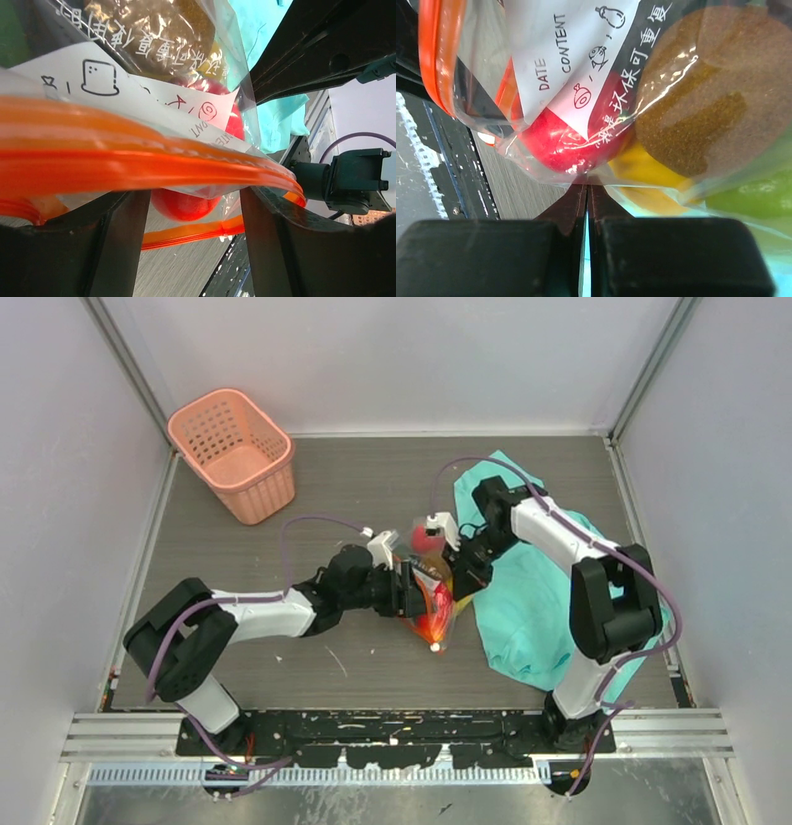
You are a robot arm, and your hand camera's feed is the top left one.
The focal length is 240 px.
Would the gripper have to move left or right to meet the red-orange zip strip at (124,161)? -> left
